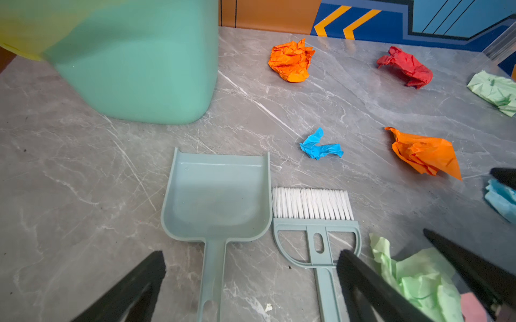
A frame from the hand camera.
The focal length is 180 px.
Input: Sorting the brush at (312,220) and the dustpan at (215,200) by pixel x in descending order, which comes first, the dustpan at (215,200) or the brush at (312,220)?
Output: the brush
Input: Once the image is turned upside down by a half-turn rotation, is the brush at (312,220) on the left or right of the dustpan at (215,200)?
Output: left
